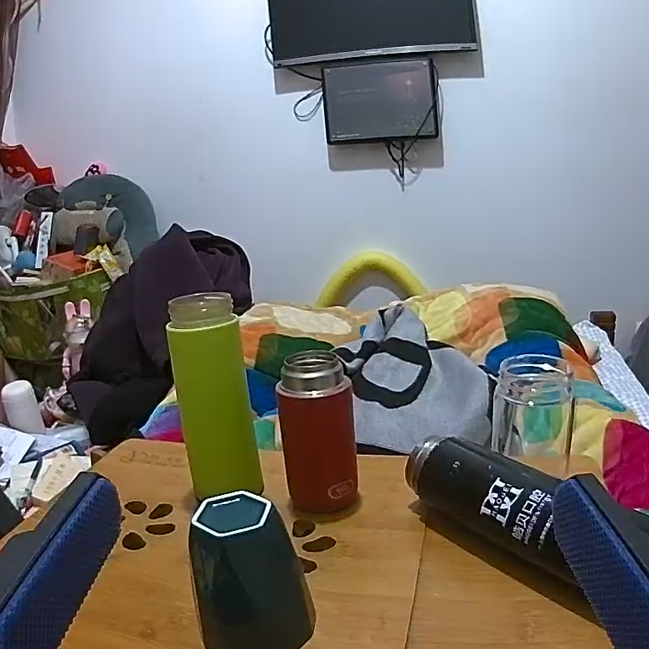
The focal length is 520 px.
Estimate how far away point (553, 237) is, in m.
1.776
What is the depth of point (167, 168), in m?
1.990
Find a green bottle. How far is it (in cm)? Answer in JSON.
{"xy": [201, 332], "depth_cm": 39.8}
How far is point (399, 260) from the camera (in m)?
1.936
